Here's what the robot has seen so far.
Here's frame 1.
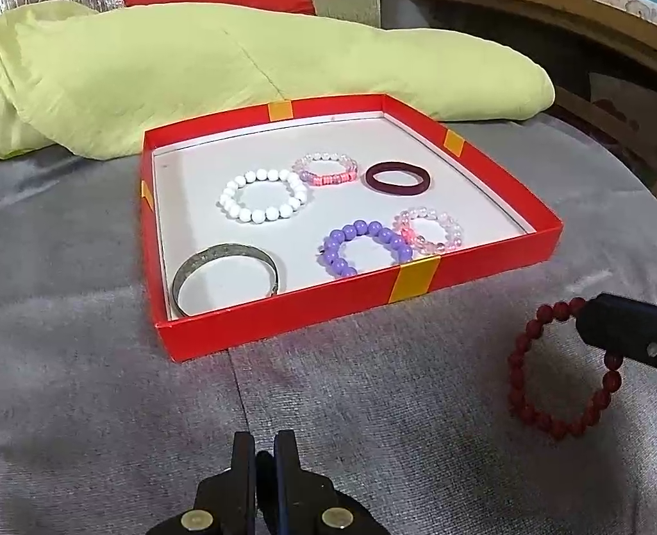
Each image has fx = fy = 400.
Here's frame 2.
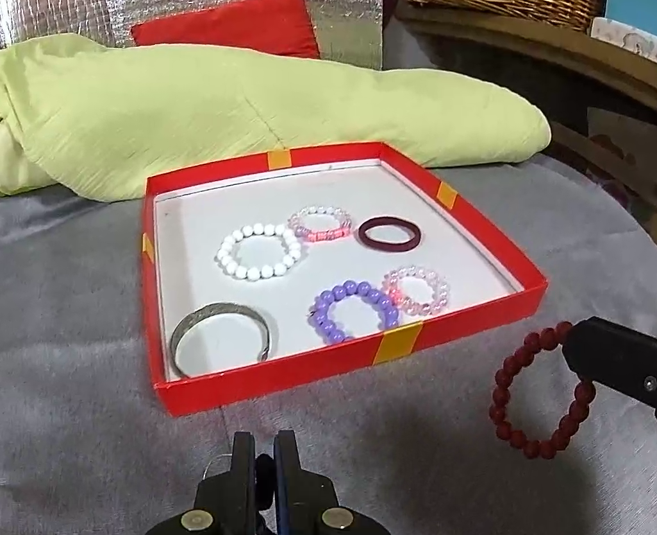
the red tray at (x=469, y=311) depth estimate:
9.0 in
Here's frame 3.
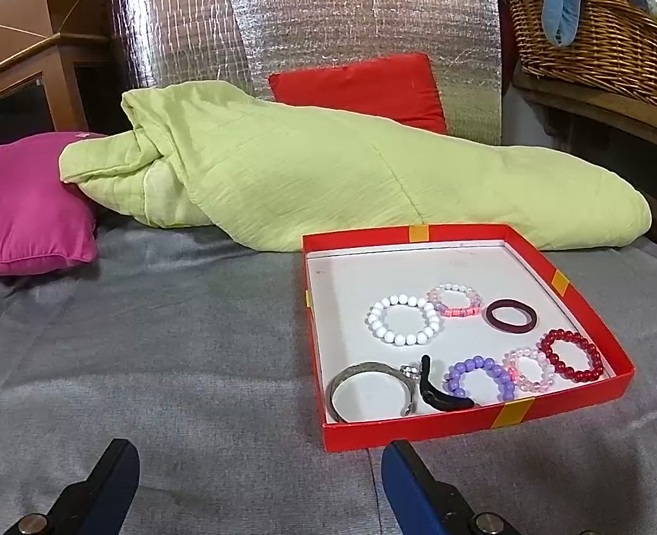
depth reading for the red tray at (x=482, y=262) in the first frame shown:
8.9 in
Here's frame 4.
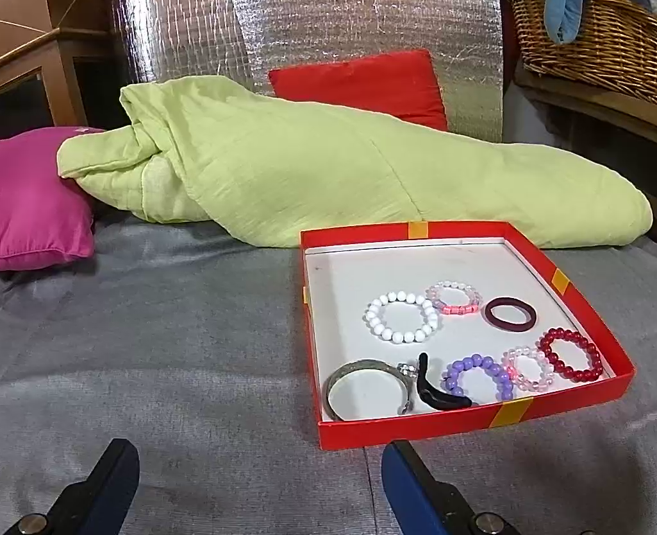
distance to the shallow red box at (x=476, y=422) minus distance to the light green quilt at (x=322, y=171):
-8.5 in
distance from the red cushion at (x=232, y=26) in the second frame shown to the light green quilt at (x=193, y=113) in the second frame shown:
22.3 in
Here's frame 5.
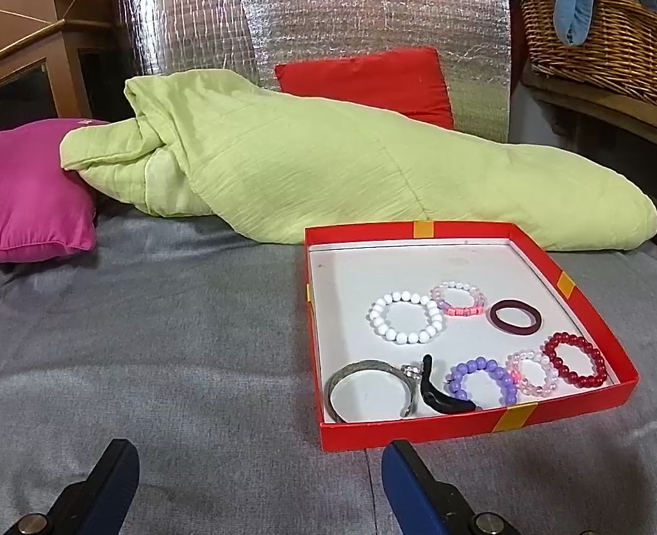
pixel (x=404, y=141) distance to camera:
18.3 in
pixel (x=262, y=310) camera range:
14.6 in
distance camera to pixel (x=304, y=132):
17.6 in
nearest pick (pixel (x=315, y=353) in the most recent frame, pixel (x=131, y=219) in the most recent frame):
pixel (x=315, y=353) in the most recent frame
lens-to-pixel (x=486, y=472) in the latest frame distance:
8.4 in
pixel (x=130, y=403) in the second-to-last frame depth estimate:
10.6 in
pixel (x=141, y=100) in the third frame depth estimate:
18.8 in
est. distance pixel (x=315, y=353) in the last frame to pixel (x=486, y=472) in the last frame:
5.8 in
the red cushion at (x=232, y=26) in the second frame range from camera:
30.5 in
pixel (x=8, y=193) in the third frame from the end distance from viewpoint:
16.6 in
